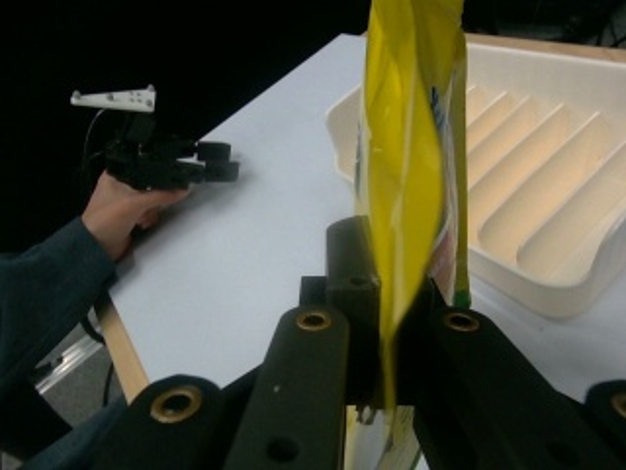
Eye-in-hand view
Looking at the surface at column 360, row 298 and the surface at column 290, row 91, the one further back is the surface at column 290, row 91.
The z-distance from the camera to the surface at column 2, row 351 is 16.3 inches.
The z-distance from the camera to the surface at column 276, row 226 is 17.0 inches.
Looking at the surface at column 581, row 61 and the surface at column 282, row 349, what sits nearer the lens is the surface at column 282, row 349.
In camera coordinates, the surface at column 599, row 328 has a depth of 10.0 inches.
